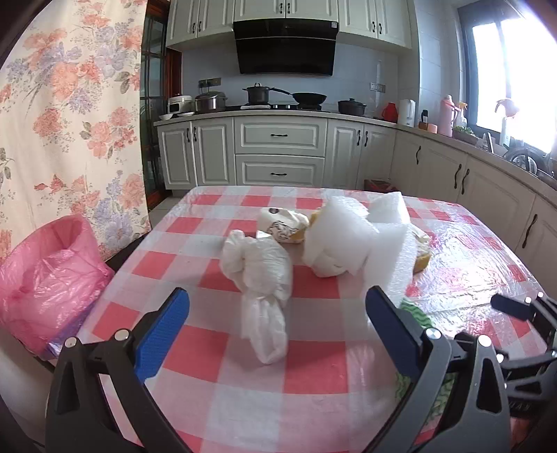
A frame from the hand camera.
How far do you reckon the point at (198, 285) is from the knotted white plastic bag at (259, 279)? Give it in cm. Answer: 9.6 centimeters
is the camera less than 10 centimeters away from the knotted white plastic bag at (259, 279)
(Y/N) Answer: N
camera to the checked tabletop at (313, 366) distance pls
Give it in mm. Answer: 162 millimeters
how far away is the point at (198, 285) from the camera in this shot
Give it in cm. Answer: 24.6 centimeters
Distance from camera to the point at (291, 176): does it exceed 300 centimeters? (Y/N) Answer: N
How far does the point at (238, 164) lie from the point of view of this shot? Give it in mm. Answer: 1732 millimeters
